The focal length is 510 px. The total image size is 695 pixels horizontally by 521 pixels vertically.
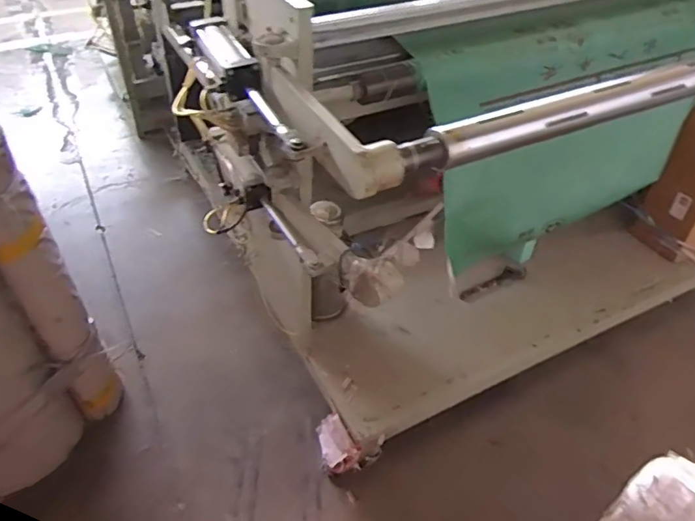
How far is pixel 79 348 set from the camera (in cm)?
131.1

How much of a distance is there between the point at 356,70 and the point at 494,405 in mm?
1260

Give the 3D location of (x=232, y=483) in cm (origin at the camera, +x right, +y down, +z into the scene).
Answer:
(-32.5, 63.1, 142.4)

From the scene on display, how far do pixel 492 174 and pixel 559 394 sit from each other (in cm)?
94.5

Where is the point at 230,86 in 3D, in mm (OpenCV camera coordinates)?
(-245, -364, 1053)

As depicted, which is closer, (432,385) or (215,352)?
(432,385)

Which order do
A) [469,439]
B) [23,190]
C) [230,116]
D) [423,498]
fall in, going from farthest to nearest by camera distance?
[469,439], [423,498], [230,116], [23,190]

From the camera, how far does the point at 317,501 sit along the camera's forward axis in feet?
4.645

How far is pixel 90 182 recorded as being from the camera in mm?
2248

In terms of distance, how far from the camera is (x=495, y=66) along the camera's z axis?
1.344m

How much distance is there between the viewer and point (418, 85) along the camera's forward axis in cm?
113.9

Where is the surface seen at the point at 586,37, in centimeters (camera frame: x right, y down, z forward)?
(59.2, -55.5, 131.4)

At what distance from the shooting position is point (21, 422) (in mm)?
1215

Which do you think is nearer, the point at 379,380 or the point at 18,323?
the point at 18,323

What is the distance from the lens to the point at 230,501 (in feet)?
4.573

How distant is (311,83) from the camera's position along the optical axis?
3.383ft

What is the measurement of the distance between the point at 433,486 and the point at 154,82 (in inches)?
91.93

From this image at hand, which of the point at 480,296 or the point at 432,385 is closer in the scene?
the point at 432,385

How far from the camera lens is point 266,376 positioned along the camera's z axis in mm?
1732

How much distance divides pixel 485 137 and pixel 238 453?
1.128 m

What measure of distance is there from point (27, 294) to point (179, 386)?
72.1 centimetres

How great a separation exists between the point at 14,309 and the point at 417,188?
4.352ft

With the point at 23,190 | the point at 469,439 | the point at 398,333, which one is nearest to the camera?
the point at 23,190
